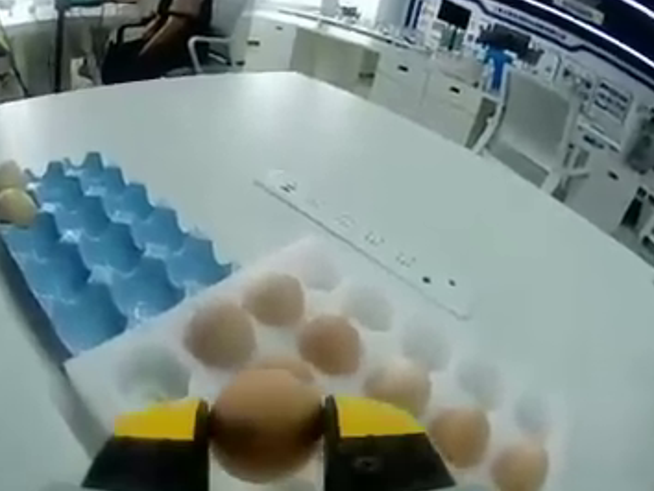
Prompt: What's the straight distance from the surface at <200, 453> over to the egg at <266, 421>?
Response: 2.6 centimetres.

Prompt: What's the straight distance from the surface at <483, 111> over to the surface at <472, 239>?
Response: 215.6 centimetres.

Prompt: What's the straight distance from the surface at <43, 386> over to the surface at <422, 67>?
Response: 265.3 centimetres.

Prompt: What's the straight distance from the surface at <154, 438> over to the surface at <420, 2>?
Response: 779.2 centimetres.

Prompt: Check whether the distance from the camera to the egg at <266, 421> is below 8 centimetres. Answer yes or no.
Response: No.

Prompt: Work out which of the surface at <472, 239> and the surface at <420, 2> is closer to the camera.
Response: The surface at <472, 239>.

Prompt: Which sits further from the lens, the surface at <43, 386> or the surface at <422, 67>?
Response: The surface at <422, 67>.

